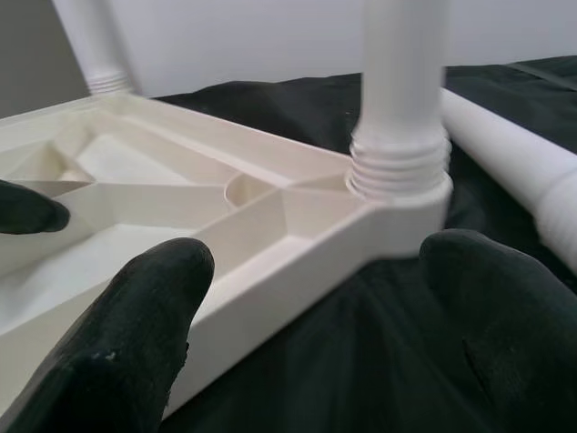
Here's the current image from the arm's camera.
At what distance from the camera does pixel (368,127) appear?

roughly 16.9 centimetres

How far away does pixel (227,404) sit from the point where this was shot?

roughly 13.1 centimetres

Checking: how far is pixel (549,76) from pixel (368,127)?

roughly 39.0 centimetres

